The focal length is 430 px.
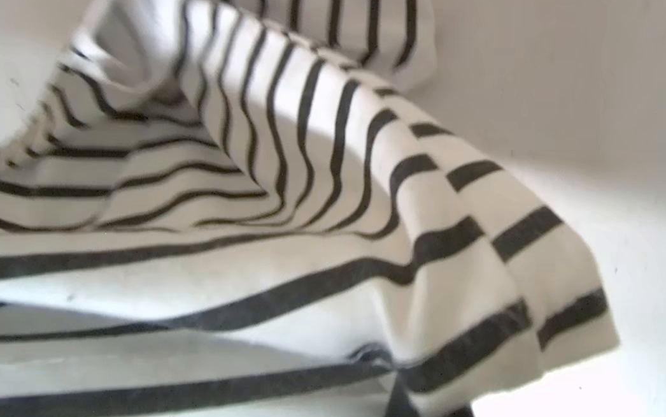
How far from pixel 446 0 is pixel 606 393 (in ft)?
0.59

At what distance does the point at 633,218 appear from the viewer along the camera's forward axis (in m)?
0.16

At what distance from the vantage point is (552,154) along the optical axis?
0.17m

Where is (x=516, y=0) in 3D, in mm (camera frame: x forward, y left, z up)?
(175, -84, 90)

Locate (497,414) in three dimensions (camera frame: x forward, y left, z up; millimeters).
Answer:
(199, -76, -86)

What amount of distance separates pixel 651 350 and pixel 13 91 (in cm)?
47.2

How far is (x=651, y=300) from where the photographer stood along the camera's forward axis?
15.8 cm

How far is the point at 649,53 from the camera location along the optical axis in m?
0.15

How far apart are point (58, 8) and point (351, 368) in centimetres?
38.0

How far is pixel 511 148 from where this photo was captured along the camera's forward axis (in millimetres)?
183

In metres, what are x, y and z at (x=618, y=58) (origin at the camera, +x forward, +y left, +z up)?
(0.154, -0.121, 0.058)

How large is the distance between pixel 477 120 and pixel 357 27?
0.07 m

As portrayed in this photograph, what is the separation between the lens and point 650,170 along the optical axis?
152mm

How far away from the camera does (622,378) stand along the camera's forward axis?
16.7cm

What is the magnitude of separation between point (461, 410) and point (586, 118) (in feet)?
0.46

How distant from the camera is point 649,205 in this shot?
15.4cm

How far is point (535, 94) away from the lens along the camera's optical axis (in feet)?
0.57
